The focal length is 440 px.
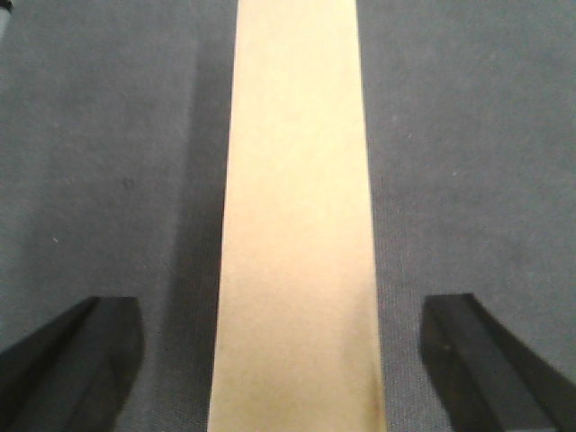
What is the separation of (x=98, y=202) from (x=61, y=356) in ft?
0.782

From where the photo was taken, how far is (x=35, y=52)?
347 millimetres

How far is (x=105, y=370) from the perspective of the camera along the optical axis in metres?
0.084

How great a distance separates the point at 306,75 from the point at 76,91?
231 millimetres

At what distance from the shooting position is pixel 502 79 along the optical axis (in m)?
0.360

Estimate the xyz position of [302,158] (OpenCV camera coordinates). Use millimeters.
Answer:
(8, -14, 161)

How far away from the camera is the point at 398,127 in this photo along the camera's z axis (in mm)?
338

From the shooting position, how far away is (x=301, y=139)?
16.4cm

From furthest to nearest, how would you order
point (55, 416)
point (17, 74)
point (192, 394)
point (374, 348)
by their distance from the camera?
point (17, 74)
point (192, 394)
point (374, 348)
point (55, 416)

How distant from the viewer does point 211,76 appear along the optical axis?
0.344m

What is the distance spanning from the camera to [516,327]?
0.291m

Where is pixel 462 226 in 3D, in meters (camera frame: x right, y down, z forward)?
(0.128, 0.021, 0.313)

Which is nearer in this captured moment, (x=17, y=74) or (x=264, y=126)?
(x=264, y=126)

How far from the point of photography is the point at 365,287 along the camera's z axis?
14.5 centimetres

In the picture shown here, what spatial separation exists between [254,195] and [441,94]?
0.822ft

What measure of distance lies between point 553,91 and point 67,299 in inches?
15.37

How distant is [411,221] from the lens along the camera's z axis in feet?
1.025

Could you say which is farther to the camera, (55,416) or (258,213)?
(258,213)

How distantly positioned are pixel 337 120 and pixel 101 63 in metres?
0.249

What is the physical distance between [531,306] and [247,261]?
236 millimetres

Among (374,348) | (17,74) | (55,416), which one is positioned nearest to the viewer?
(55,416)

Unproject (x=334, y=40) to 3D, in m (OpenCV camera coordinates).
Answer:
(0.022, -0.063, 0.181)

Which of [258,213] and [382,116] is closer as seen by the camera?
[258,213]
